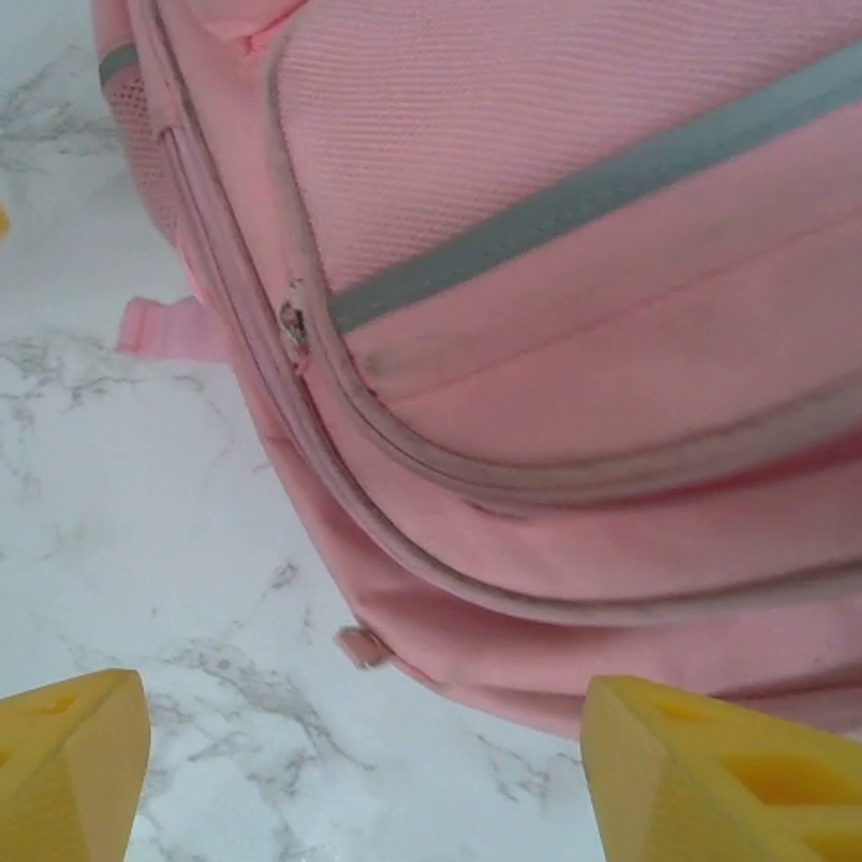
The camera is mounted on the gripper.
Is the bag at (566,279) left or right of the fingertips from this viewpoint? -> Right
In comparison to the bag at (566,279), how is the pink strap at (158,331) placed relative to the camera: farther or closer? -> Farther
As seen in the picture, which way should the gripper move horizontally to make room between itself and the pink strap at (158,331)? -> Right
